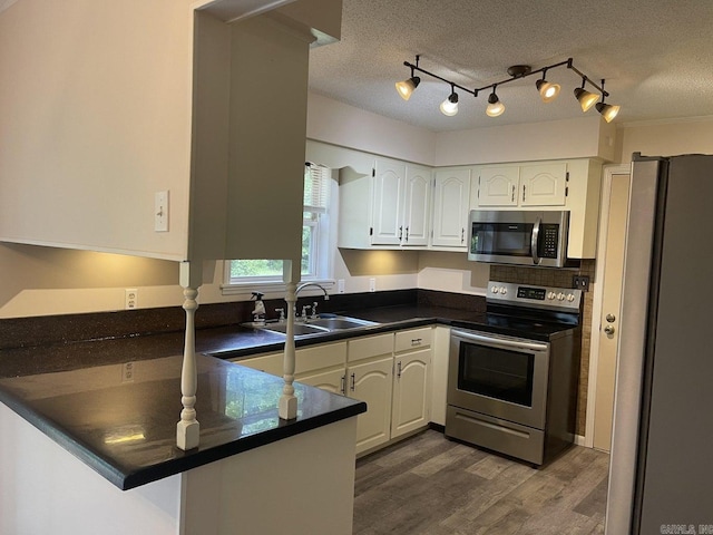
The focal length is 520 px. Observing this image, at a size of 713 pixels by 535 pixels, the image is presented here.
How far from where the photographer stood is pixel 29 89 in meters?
2.08

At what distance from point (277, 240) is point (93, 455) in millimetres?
760

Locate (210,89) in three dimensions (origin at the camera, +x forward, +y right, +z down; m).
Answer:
(1.39, -0.39, -0.47)

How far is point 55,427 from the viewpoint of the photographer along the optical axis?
59.6 inches

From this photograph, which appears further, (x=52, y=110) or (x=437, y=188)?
(x=437, y=188)

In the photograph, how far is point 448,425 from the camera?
12.9 ft

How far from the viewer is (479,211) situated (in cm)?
409

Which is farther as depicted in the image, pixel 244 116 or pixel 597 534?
pixel 597 534

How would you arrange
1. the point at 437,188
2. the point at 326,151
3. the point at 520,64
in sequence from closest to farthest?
the point at 520,64, the point at 326,151, the point at 437,188

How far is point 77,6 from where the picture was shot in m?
1.81

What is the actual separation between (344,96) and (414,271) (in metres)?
1.91

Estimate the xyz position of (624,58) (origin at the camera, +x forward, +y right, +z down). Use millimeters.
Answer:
(2498, 1284, -1001)

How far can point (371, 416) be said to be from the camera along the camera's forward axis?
351 centimetres

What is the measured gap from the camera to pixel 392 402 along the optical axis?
3.70m

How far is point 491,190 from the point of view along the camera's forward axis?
4098 mm

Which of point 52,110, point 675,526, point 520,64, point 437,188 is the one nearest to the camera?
point 675,526

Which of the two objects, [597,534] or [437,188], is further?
[437,188]

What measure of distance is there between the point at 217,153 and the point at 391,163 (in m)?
2.77

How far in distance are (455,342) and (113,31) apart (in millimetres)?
2989

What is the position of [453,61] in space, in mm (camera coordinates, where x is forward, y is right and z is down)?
(2666, 499, -1051)

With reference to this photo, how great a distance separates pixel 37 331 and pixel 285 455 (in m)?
1.55

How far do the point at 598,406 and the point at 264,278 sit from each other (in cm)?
267

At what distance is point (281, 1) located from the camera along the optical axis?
4.30 ft
